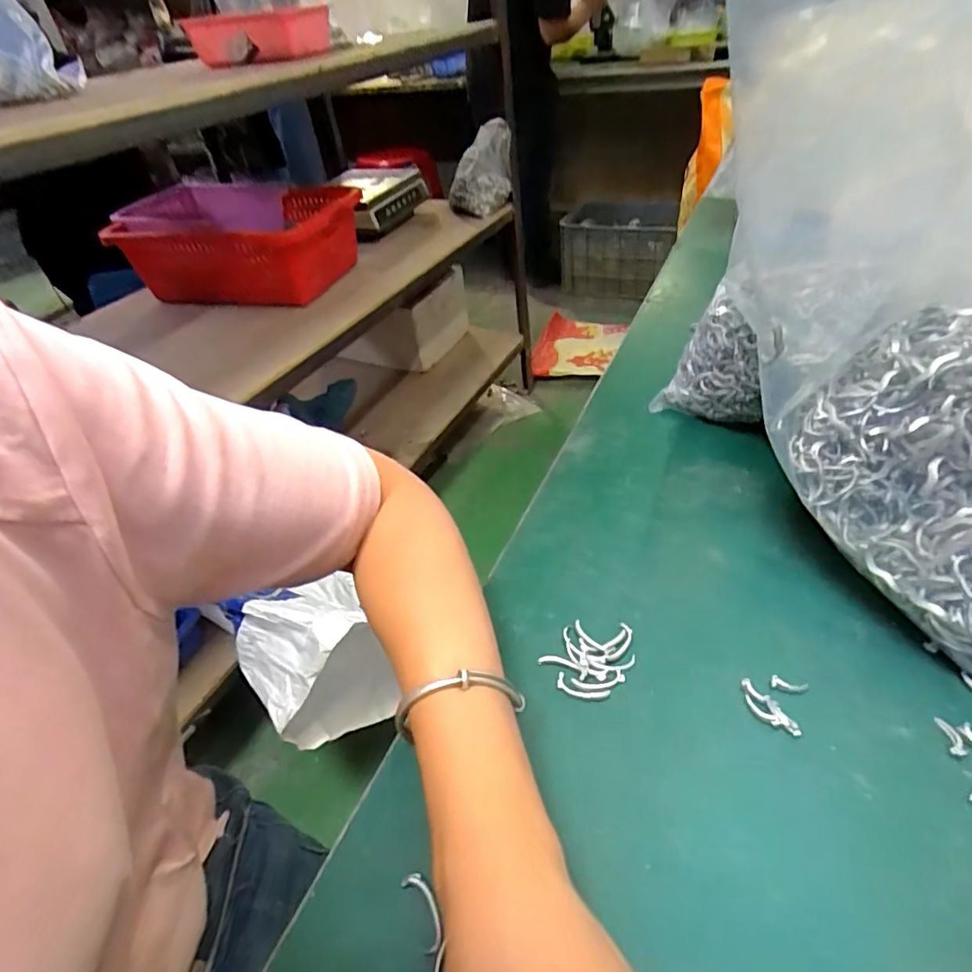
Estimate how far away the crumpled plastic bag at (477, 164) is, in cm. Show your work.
Edge pixels: (502, 118), (472, 217)
True size ≈ 26.3 cm
Size in pixels = √((502 − 472)² + (217 − 118)²) = 103 px
Focal length ≈ 560 px
Distance = focal length × true size / size in pixels = 560 × 26.3 / 103 = 143.0 cm
